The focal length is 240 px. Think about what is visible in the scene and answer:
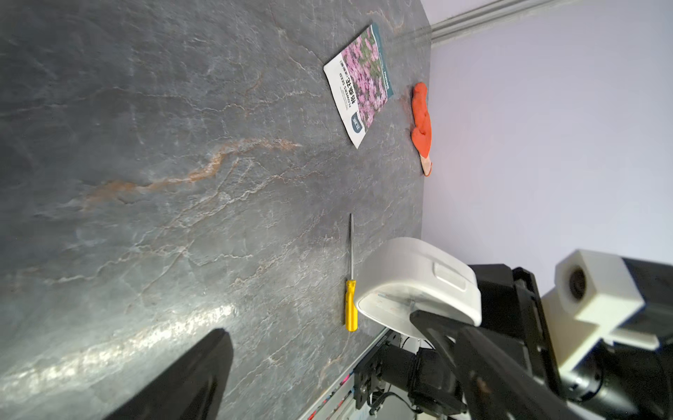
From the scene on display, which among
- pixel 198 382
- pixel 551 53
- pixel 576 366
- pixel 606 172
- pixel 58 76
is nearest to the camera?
pixel 198 382

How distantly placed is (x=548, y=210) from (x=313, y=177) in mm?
600

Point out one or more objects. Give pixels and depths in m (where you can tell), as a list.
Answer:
- yellow-handled screwdriver (349, 305)
- alarm (411, 276): 0.148 m

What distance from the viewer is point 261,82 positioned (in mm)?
216

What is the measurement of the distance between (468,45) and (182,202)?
808 mm

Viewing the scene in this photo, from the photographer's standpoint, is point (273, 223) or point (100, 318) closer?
point (100, 318)

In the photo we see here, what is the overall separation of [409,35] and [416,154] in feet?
0.813

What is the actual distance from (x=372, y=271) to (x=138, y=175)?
0.162 m

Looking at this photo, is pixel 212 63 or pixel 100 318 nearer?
pixel 100 318

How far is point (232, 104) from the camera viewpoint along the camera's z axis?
0.194 meters

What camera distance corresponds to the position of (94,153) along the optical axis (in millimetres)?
130

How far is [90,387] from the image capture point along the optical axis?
0.440 ft

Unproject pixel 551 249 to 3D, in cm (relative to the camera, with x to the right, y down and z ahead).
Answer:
(50.0, 9.3, 55.6)

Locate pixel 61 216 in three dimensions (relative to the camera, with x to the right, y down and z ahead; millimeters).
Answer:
(-144, 5, 122)

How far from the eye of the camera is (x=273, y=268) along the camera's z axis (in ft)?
0.782

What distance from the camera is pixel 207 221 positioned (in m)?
0.183

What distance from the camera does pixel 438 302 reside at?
164 millimetres

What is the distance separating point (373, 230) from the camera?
420 millimetres
